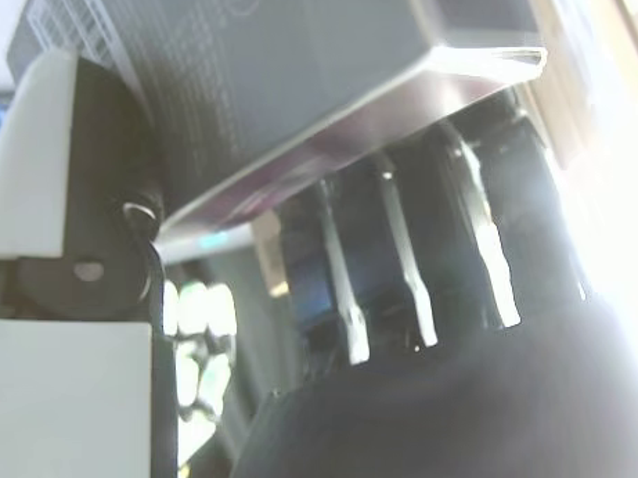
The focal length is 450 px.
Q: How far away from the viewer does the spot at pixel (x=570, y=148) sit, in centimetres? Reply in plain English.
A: Its depth is about 18.3 cm.
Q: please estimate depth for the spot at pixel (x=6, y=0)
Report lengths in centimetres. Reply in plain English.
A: Its depth is about 19.6 cm.
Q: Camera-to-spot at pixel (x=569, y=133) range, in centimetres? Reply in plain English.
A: Depth: 18.6 cm.
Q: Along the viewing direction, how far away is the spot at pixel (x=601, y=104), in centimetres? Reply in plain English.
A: It's 20.6 cm away.
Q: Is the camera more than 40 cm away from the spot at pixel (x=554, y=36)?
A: no
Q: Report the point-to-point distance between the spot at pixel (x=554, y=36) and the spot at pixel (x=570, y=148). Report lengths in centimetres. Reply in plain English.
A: It comes to 5.9 cm.
